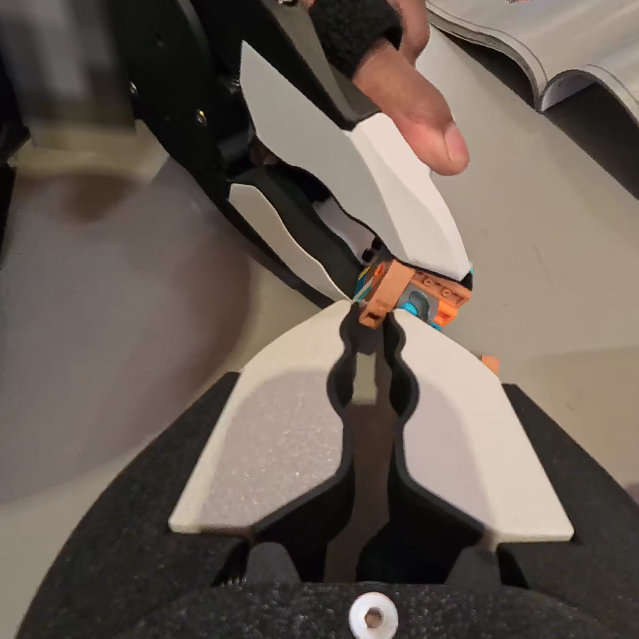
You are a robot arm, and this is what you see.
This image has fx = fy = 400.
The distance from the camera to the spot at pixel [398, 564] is 149mm.
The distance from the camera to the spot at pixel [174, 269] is 236mm.
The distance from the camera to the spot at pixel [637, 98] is 180mm.
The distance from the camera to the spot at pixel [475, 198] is 217mm.
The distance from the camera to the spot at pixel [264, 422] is 84mm.
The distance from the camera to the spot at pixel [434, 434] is 78mm.
